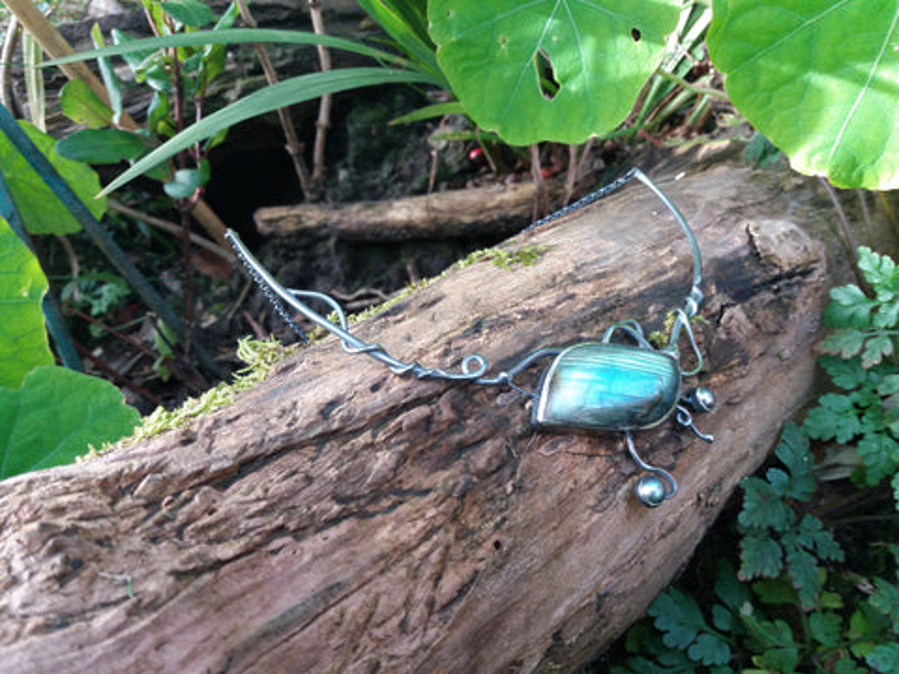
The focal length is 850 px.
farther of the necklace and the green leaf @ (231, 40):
the green leaf
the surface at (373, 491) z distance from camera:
21.6 cm
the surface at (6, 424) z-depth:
24.7 cm
